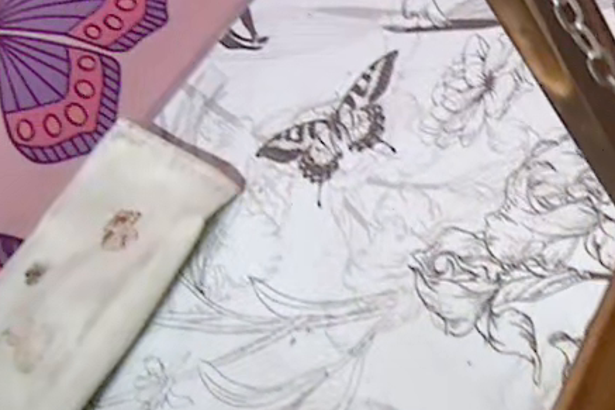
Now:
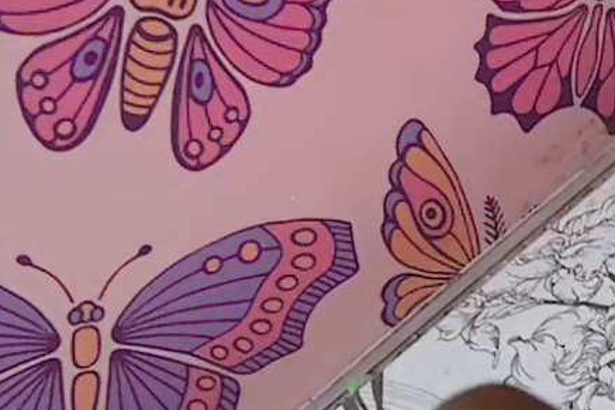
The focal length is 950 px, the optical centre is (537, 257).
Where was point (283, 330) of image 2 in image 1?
[147, 5]
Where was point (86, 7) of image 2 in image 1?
out of view
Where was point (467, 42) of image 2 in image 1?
out of view
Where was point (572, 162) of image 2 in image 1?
out of view
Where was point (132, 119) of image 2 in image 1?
out of view
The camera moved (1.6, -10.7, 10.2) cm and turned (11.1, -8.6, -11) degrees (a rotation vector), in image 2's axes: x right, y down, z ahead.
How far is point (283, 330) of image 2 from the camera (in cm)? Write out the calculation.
Match in image 1: (147, 5)
Lens distortion: small, but non-square pixels can throw off triangulation
Depth by eye ≈ 57.3 cm
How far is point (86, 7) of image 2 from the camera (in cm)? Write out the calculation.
Match in image 1: out of view, so can't triangulate
Depth by eye ≈ 45.8 cm
